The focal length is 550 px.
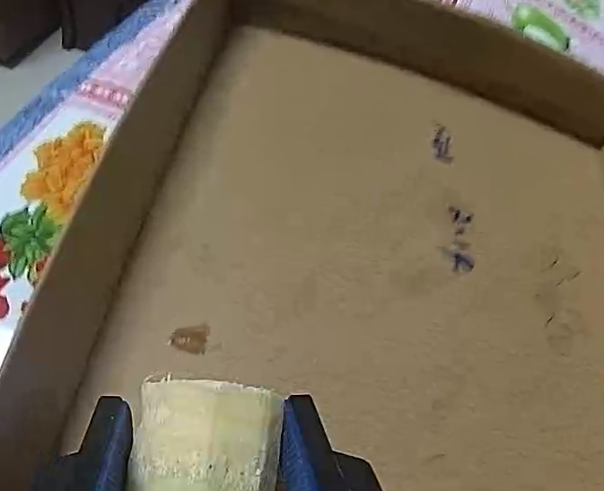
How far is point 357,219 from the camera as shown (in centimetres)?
18.7

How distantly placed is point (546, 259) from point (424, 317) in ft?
0.209

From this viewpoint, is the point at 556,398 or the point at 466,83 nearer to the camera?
the point at 556,398

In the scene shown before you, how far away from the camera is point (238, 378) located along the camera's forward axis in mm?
148

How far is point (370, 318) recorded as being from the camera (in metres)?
0.167

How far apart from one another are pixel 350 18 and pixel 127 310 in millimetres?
158

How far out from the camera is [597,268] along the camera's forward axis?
0.204 meters

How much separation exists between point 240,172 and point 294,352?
0.217ft

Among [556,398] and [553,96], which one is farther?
[553,96]

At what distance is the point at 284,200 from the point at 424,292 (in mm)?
55

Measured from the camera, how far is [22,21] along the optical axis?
1.210m

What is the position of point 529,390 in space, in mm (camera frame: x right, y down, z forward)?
(76, 45, 166)

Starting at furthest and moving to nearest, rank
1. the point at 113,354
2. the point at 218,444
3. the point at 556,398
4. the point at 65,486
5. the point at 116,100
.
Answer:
the point at 116,100 → the point at 556,398 → the point at 113,354 → the point at 218,444 → the point at 65,486

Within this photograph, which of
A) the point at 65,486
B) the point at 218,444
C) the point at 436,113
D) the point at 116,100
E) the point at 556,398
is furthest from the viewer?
the point at 436,113

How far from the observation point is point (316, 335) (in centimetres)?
16.0

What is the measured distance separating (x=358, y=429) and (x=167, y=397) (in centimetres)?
6.1

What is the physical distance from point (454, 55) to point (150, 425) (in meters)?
0.202

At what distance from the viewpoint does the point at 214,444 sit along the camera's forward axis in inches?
4.13

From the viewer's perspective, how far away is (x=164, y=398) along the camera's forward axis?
109 mm

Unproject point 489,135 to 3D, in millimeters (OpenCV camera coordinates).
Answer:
(83, -48, 229)

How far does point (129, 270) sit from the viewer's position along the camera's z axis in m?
0.158

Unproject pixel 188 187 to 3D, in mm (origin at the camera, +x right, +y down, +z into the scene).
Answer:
(-37, -19, 180)

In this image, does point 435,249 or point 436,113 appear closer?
point 435,249
